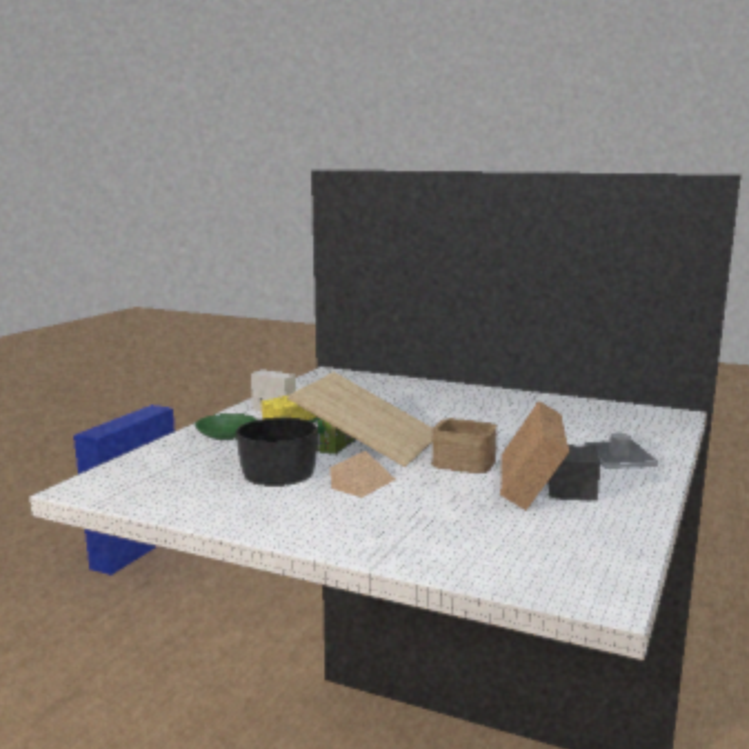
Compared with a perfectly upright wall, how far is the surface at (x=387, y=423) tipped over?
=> 67°
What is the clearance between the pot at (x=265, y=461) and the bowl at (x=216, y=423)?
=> 9.1cm
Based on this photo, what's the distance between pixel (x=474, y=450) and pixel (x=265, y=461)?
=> 29.3cm
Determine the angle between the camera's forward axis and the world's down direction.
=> 75°
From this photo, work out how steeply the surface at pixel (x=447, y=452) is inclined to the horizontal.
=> 90°
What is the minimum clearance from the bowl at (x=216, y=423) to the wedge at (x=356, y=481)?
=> 22.8cm
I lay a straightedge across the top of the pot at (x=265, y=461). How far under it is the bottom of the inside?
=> 6.4cm
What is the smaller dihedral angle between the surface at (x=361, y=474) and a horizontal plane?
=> 30°
